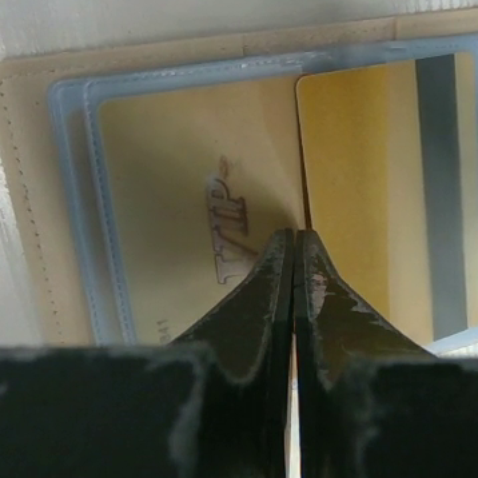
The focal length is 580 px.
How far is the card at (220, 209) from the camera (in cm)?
14.6
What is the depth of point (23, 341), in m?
0.141
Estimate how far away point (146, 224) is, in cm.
14.2
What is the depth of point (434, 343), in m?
0.181
